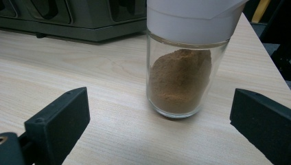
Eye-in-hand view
(1) Does the surface at (x=99, y=57) or the jar at (x=179, y=82) sit farther from the camera?
A) the surface at (x=99, y=57)
B) the jar at (x=179, y=82)
Solution: A
(2) How far is the jar at (x=179, y=82) from the surface at (x=134, y=118)?
A) 2.2 in
B) 3.7 in
Solution: A
(3) between the surface at (x=221, y=143) and the surface at (x=72, y=45) which is further from camera
A) the surface at (x=221, y=143)
B) the surface at (x=72, y=45)
Solution: B
(4) Which is farther out, the surface at (x=134, y=118) or the surface at (x=134, y=61)?
A) the surface at (x=134, y=118)
B) the surface at (x=134, y=61)
Solution: B
(5) Is the surface at (x=135, y=65) at a shallower depth than the surface at (x=235, y=115)?
A) No
B) Yes
Solution: A
